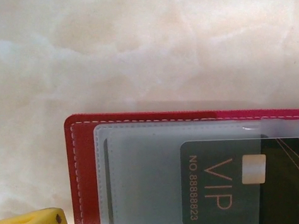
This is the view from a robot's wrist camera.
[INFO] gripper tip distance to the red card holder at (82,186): 2 inches
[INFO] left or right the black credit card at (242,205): right
